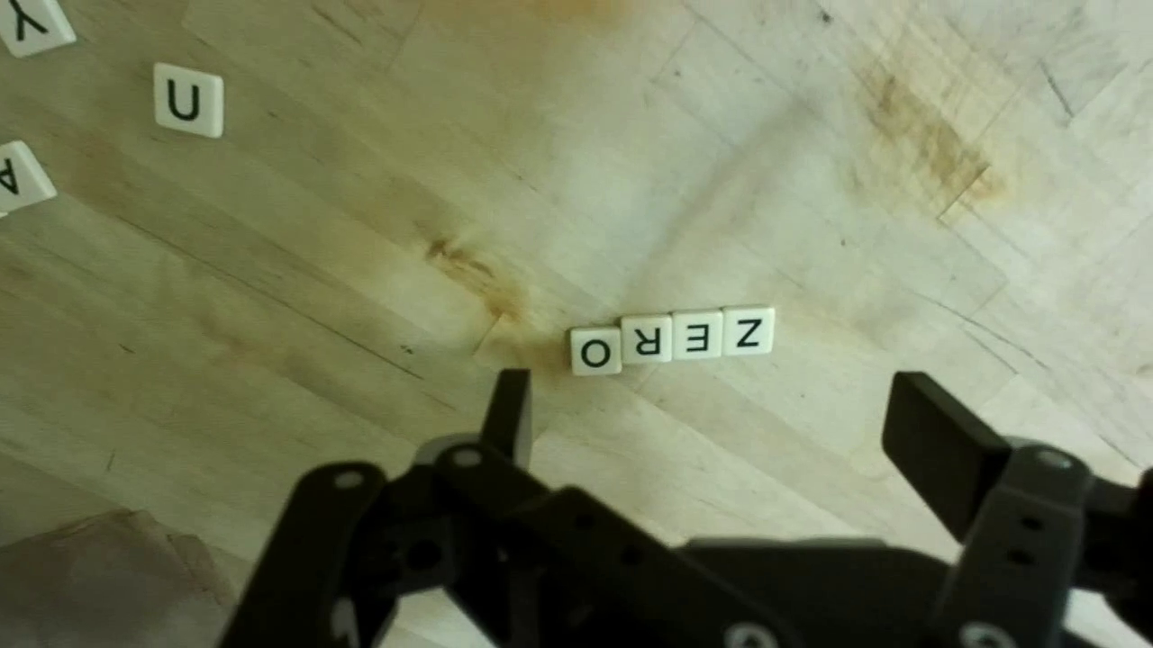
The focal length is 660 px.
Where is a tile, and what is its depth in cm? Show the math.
Location: (186, 88)
Endpoints: (181, 130), (195, 70)
Size in pixels = √((195 - 181)² + (130 - 70)²) = 62 px
Real size ≈ 1.9 cm
Distance = focal length · real size / size in pixels = 660 · 1.9 / 62 = 20.2 cm
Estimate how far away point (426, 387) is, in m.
0.254
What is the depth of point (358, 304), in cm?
23.8
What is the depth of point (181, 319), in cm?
23.8
